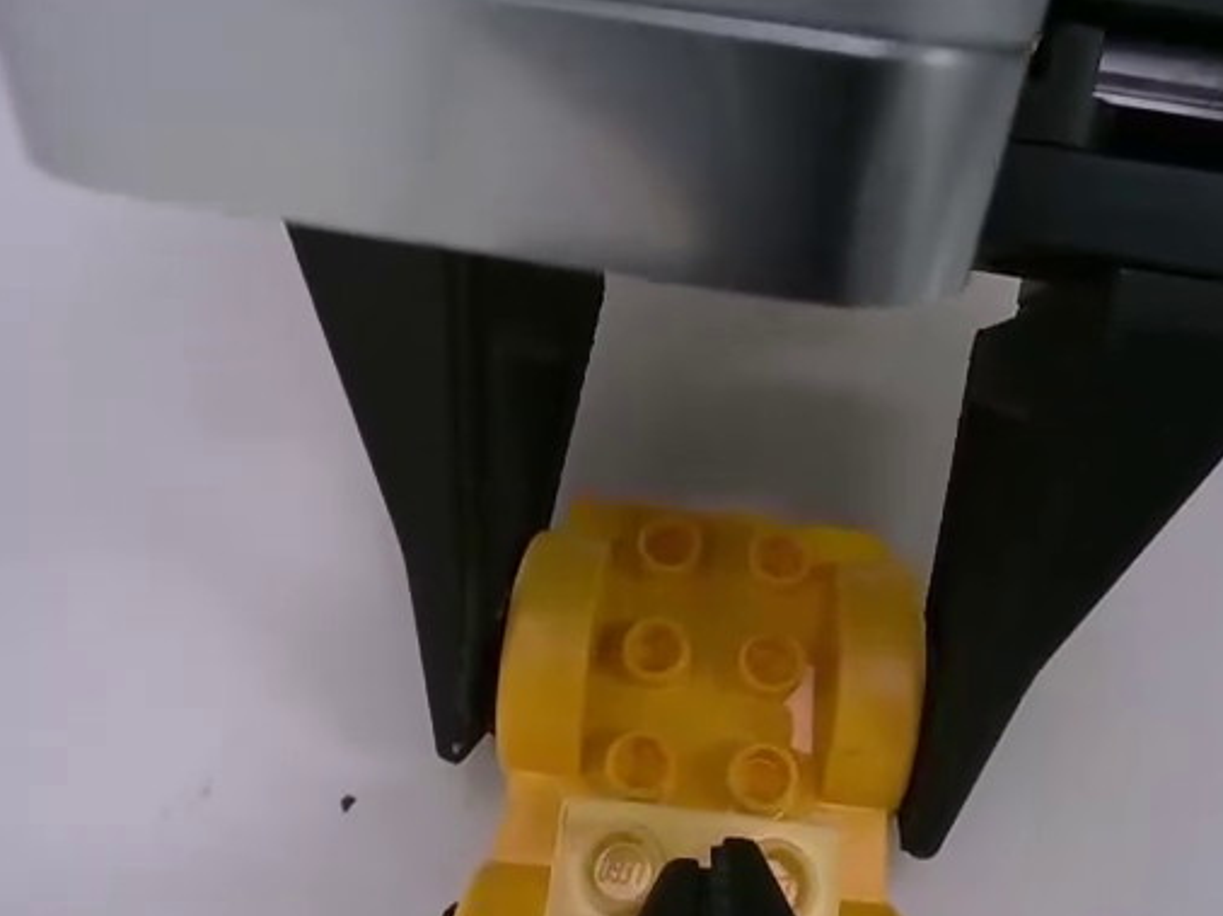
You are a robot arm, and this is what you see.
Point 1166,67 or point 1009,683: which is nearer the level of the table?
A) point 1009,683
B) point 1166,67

A

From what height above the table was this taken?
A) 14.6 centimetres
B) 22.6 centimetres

A

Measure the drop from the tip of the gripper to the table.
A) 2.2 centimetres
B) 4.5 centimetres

B

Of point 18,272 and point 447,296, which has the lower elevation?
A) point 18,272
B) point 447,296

A

